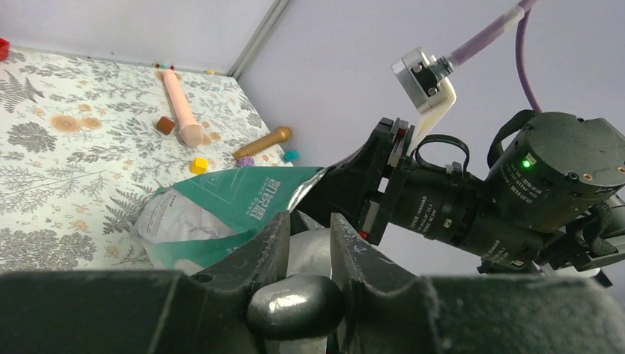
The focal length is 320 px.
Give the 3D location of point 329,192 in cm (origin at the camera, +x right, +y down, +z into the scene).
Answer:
(1.4, 1.3, 27.7)

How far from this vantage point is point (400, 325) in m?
0.043

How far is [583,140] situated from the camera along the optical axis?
180mm

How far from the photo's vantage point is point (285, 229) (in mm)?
127

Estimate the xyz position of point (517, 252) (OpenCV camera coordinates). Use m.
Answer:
(0.150, 0.055, 0.230)

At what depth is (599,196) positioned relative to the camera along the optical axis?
0.172 m

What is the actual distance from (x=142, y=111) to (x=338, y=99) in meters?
0.473

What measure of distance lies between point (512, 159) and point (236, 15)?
2.767 ft

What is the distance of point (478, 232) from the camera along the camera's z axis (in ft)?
0.765

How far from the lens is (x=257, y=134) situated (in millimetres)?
906

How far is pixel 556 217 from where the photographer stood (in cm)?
19.3

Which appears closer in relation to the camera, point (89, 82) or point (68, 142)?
point (68, 142)

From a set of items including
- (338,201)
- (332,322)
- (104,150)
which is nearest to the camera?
(332,322)

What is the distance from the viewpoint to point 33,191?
1.517 feet

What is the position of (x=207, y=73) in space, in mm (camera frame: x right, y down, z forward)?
(-306, -299, 931)

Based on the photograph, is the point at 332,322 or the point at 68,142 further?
the point at 68,142

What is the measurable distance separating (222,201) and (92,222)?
290mm

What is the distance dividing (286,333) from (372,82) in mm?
792

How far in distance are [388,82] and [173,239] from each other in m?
0.618

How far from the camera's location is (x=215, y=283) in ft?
0.228

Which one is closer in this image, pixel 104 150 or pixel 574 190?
pixel 574 190

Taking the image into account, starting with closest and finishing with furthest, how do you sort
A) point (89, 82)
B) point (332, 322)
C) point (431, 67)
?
1. point (332, 322)
2. point (431, 67)
3. point (89, 82)

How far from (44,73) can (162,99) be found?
21.5 cm
